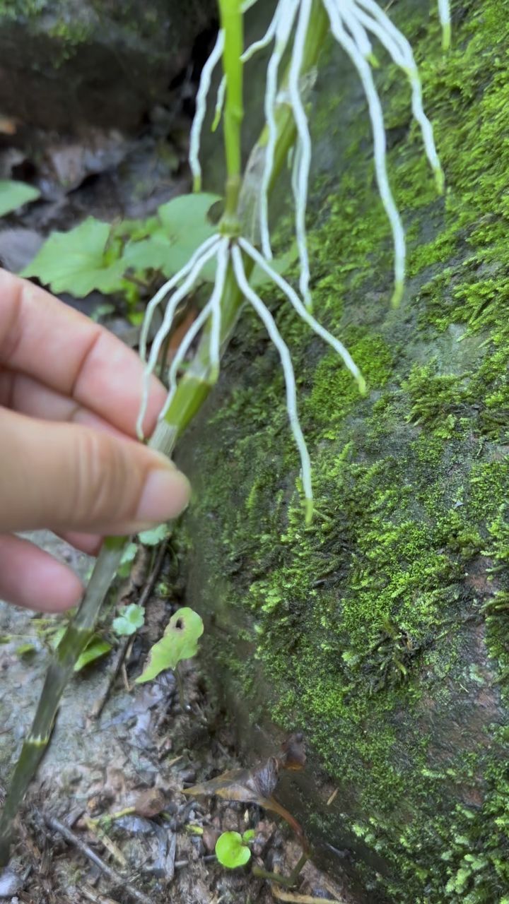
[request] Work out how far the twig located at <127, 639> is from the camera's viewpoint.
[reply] The camera is 33.9 cm from the twig located at <127, 639>.
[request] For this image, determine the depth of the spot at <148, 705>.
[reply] It's 32.4 cm away.
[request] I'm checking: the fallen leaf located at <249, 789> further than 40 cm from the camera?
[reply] no
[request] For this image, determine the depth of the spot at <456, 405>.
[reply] Close to 24.8 cm.
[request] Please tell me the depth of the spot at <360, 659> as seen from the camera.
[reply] I'd say 24.7 cm.
